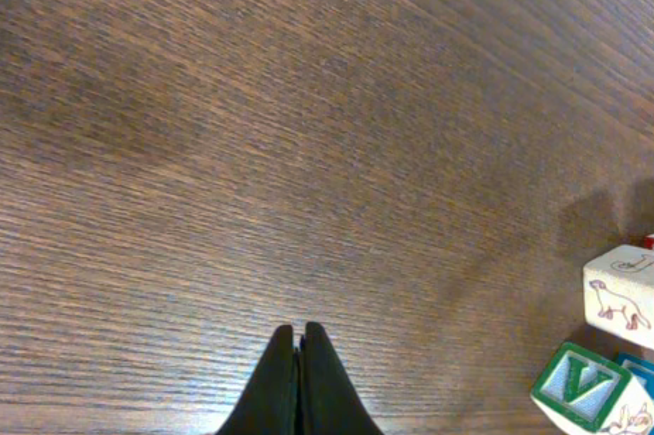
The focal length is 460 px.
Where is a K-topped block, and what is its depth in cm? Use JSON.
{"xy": [646, 285], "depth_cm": 17.9}
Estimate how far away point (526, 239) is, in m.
0.185
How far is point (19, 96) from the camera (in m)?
0.112
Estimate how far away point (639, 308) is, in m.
0.182
